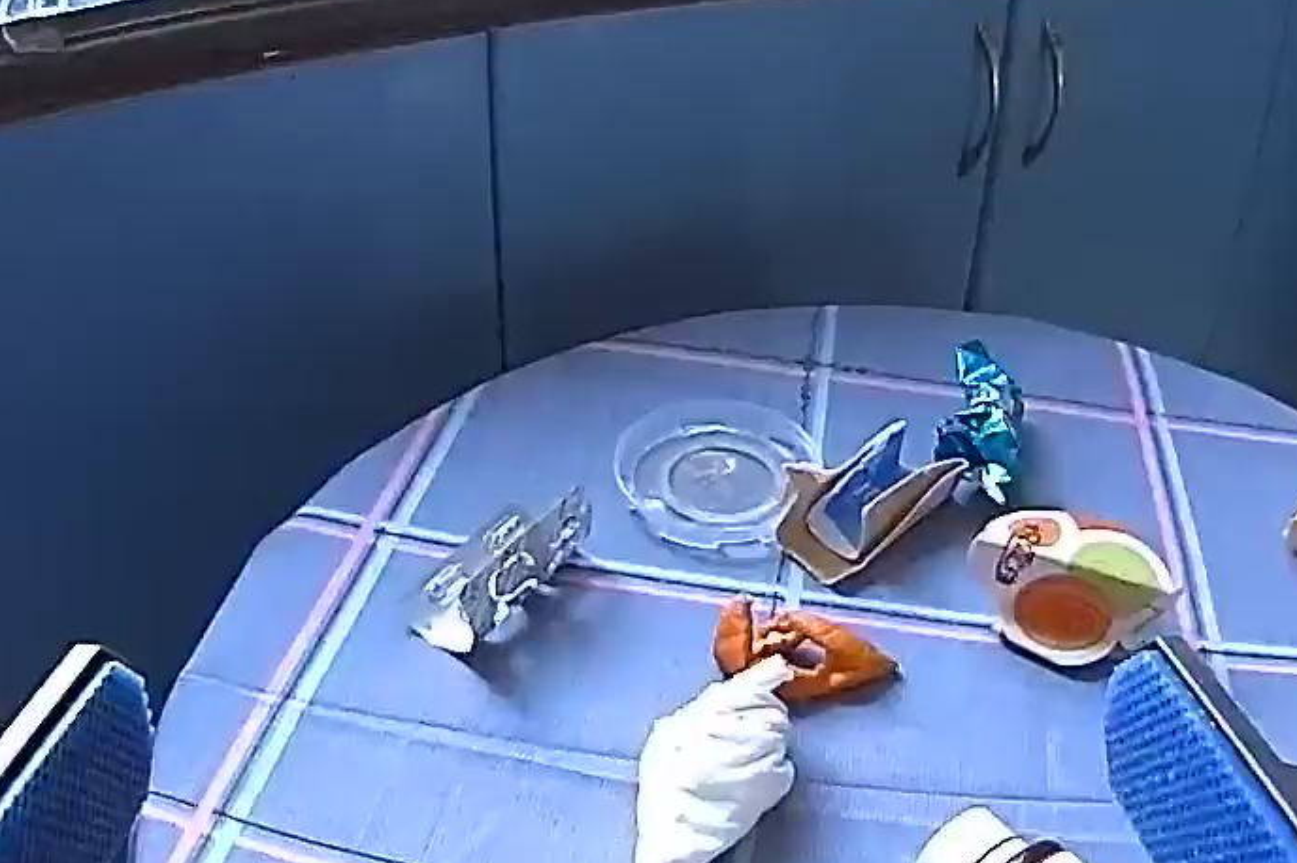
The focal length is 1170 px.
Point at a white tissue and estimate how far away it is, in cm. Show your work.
Position in the image: (719, 769)
Opposite edges: (638, 770), (792, 770)
Apparent size = 792 - 638 = 154 px
True size ≈ 4.8 cm
Depth = focal length × true size / apparent size = 1170 × 4.8 / 154 = 36.5 cm
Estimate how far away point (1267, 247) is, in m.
1.058
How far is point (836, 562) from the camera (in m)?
0.452
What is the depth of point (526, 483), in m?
0.495
